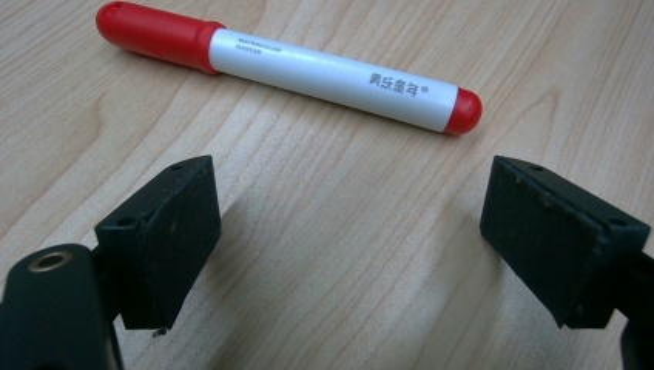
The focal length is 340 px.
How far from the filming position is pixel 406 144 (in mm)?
113

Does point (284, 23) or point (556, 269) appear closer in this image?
point (556, 269)

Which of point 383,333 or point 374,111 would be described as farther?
point 374,111

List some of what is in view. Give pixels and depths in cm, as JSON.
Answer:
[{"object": "red marker", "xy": [289, 68], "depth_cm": 10.8}]

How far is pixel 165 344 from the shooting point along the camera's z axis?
0.088m

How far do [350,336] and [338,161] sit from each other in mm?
53

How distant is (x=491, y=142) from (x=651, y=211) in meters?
0.051

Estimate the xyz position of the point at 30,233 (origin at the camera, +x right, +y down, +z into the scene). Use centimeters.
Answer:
(-8.9, 1.4, 10.0)

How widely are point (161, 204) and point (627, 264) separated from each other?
79 millimetres

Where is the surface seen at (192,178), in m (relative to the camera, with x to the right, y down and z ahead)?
(-0.029, -0.002, 0.072)

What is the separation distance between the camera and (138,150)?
111 millimetres

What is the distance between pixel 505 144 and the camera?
0.370 ft

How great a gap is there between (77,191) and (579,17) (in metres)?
0.200

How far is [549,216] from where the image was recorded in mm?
63

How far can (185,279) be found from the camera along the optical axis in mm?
70

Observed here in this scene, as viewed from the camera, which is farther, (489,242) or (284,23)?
(284,23)

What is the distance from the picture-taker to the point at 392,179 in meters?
0.107

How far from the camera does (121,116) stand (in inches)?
4.60
